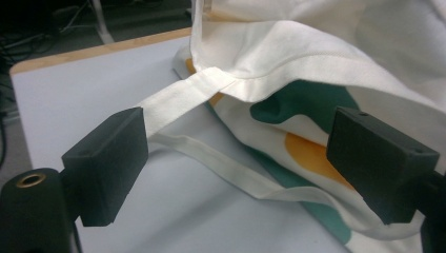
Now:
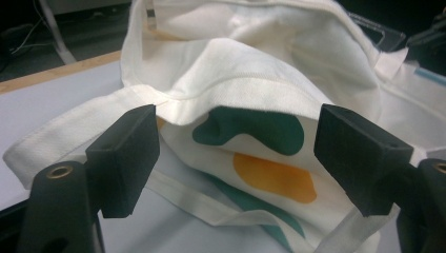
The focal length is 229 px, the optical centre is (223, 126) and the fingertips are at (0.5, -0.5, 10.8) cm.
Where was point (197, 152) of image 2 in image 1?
[251, 129]
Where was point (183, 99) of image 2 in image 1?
[250, 78]
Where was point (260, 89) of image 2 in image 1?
[339, 65]
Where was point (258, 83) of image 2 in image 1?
[336, 60]
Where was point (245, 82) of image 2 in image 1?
[322, 59]
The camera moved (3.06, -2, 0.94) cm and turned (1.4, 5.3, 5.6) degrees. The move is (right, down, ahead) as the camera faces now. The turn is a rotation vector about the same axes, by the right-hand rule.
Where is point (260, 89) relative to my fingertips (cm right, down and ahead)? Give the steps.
In image 1: (339, 65)
Lens distortion: small
Corrected for the turn = (339, 65) rotated by (-1.4, -5.3, -5.6) degrees = (307, 64)
Disparity in x = 307 - 260 = 47 px
Pixels from centre = 307 - 223 = 84 px
Depth = (focal length × move right - pixels from centre × move ahead) / disparity = (229 × 3.06 - 84 × 0.94) / 47 = (700.74 - 78.96) / 47 = 621.78 / 47 = 13.2 cm
Right of the camera = (x - centre x) × depth / focal length = (260 - 223) × 13.2 / 229 = 2.1 cm
Down from the camera = (y - centre y) × depth / focal length = (89 - 126) × 13.2 / 229 = -2.1 cm
From the fingertips = (right, down, depth) - fingertips = (2.1, -2.1, 13.2) - (0.5, -0.5, 10.8) = (1.6, -1.6, 2.4) cm
Between the fingers? no
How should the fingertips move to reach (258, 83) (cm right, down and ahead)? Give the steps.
In image 1: (336, 60)
Lens distortion: small
Corrected for the turn = (336, 60) rotated by (-1.4, -5.3, -5.6) degrees = (304, 59)
Disparity in x = 304 - 258 = 46 px
Pixels from centre = 304 - 223 = 81 px
Depth = (focal length × move right - pixels from centre × move ahead) / disparity = (229 × 3.06 - 81 × 0.94) / 46 = (700.74 - 76.14) / 46 = 624.6 / 46 = 13.6 cm
Right of the camera = (x - centre x) × depth / focal length = (258 - 223) × 13.6 / 229 = 2.1 cm
Down from the camera = (y - centre y) × depth / focal length = (83 - 126) × 13.6 / 229 = -2.6 cm
From the fingertips = (right, down, depth) - fingertips = (2.1, -2.6, 13.6) - (0.5, -0.5, 10.8) = (1.6, -2.1, 2.8) cm
Between the fingers? no
